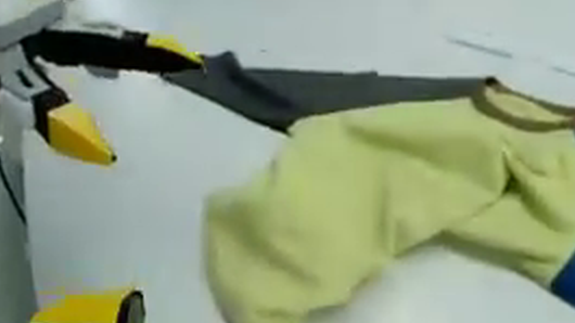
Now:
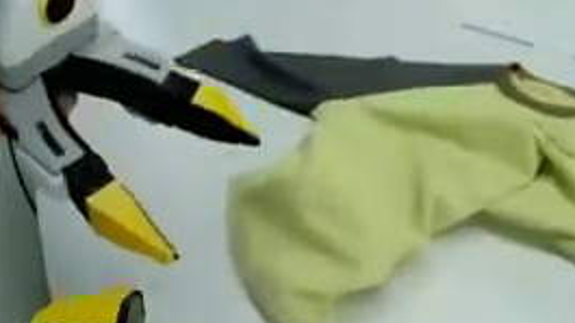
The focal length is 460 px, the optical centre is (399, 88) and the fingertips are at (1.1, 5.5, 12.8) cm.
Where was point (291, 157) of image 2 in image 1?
[262, 177]
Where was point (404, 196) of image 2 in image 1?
[369, 216]
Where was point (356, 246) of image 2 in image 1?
[318, 266]
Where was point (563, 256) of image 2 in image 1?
[526, 276]
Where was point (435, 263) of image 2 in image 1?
[399, 282]
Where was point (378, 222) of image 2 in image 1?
[342, 242]
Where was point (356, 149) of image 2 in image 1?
[327, 168]
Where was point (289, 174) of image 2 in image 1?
[257, 197]
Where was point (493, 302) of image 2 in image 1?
[453, 321]
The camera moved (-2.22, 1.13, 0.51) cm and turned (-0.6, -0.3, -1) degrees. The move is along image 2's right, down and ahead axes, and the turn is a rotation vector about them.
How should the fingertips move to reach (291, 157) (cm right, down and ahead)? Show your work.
Same point in image 1: (262, 177)
Lens distortion: too large to triangulate
Estimated depth ≈ 29.2 cm
Right of the camera ≈ -7.0 cm
Down from the camera ≈ 4.5 cm
Offset = (right, down, depth) - fingertips = (-7.0, 4.5, 29.2) - (1.1, 5.5, 12.8) = (-8.1, -1.0, 16.4) cm
Between the fingers? no
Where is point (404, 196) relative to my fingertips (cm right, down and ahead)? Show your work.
Same point in image 1: (369, 216)
Lens distortion: small
Without the rotation = (369, 216) rotated by (0.6, 0.3, 1) degrees = (369, 210)
Disparity in x = 369 - 404 = -35 px
Pixels from centre = 369 - 399 = -30 px
Depth = (focal length × move right - pixels from centre × move ahead) / disparity = (460 × (-2.22) - (-30) × 0.51) / (-35) = (-1021.2 - (-15.3)) / (-35) = -1005.9 / (-35) = 28.7 cm
Right of the camera ≈ 0.4 cm
Down from the camera ≈ 6.9 cm
Offset = (right, down, depth) - fingertips = (0.4, 6.9, 28.7) - (1.1, 5.5, 12.8) = (-0.7, 1.4, 15.9) cm
Between the fingers? no
